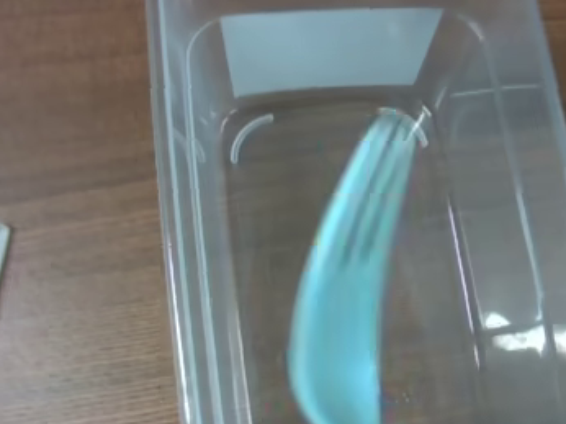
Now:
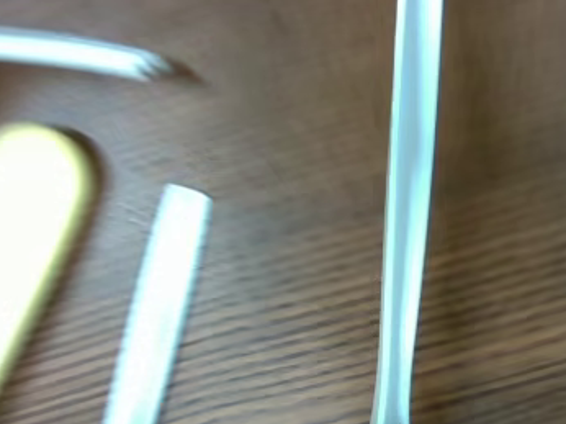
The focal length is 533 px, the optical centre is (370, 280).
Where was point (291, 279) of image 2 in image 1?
out of view
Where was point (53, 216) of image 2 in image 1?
out of view
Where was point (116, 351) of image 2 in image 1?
out of view
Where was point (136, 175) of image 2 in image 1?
out of view
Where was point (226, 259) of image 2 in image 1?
out of view
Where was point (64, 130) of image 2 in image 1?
out of view
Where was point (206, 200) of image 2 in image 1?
out of view
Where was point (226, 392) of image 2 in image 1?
out of view
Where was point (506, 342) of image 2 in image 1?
out of view
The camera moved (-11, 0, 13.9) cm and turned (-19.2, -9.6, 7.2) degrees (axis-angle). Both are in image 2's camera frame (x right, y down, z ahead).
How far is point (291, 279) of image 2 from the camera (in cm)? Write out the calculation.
In image 1: out of view, so can't triangulate
Depth by eye ≈ 12.3 cm
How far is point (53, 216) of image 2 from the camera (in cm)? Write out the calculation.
In image 1: out of view, so can't triangulate
Depth by eye ≈ 11.8 cm
